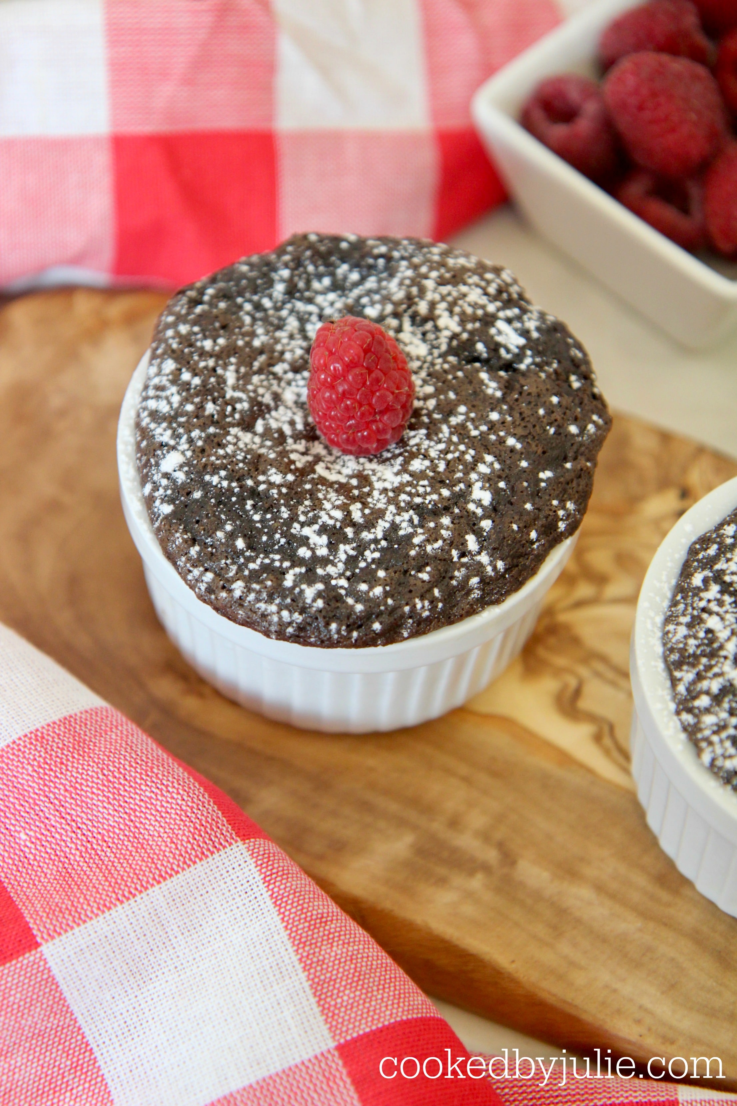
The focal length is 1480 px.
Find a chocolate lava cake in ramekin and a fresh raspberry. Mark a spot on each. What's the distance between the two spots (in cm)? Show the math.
Chocolate lava cake in ramekin: at (358, 513), depth ≈ 27.8 cm
Fresh raspberry: at (358, 386), depth ≈ 27.0 cm
Gap in the image plane ≈ 2.3 cm
Depth gap = 27.8 − 27.0 = 0.8 cm
Straight-line distance = √(gap in the image plane² + depth gap²) = √(2.3² + 0.8²) = 2.4 cm
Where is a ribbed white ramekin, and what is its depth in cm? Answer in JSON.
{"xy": [326, 670], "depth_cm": 28.3}
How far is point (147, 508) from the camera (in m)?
0.285
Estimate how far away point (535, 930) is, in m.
0.283
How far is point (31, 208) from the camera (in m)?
0.356
